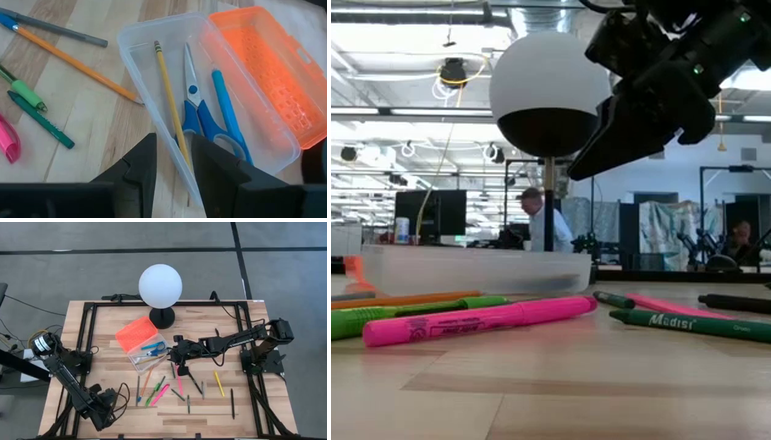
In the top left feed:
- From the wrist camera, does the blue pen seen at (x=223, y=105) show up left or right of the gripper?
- Right.
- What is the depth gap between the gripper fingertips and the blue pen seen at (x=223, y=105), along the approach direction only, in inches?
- Approximately 5.4 in.
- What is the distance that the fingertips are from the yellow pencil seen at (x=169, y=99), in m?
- Approximately 0.130 m.
